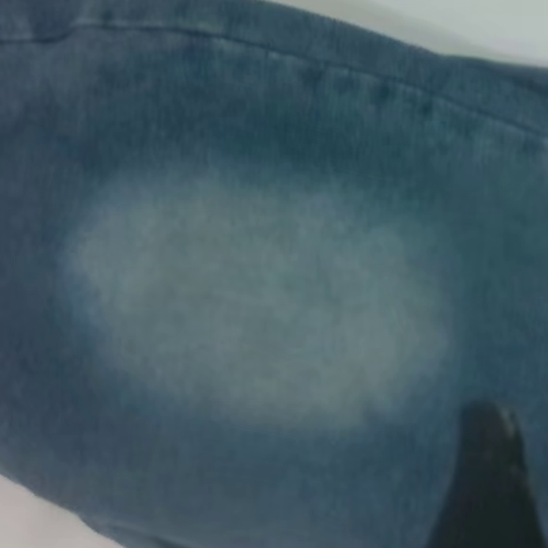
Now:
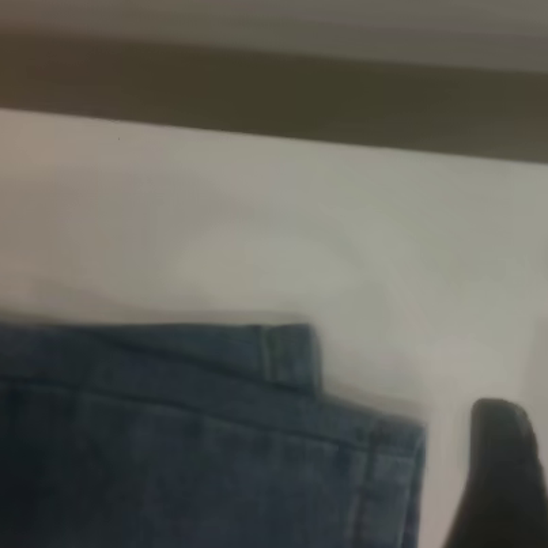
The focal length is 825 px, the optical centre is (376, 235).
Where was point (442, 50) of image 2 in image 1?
out of view
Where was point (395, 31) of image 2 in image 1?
out of view
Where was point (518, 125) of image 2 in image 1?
out of view
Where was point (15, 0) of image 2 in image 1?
out of view
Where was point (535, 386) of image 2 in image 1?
out of view
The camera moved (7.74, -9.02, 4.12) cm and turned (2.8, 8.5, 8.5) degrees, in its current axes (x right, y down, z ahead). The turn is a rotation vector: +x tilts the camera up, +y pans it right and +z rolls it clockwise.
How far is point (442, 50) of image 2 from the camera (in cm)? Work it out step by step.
Match in image 1: out of view, so can't triangulate
Estimated depth ≈ 37.9 cm
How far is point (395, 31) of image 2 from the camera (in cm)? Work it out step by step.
Match in image 1: out of view, so can't triangulate
Estimated depth ≈ 38.2 cm
